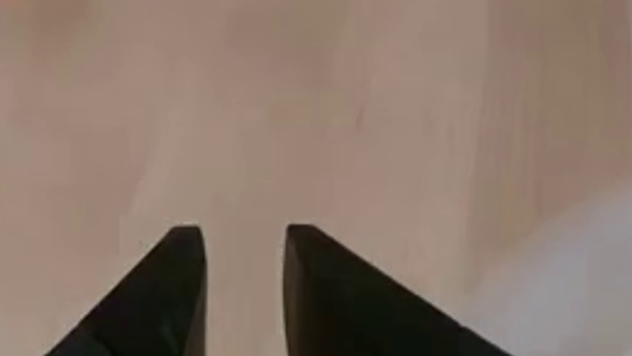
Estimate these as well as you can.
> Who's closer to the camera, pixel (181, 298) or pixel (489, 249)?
Pixel (181, 298).
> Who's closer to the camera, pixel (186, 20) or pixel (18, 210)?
Pixel (18, 210).
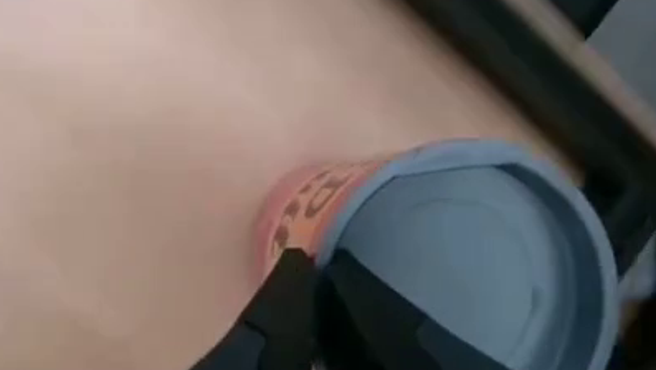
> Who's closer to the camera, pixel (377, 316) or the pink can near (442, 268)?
Pixel (377, 316).
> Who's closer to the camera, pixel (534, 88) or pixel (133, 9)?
Pixel (133, 9).
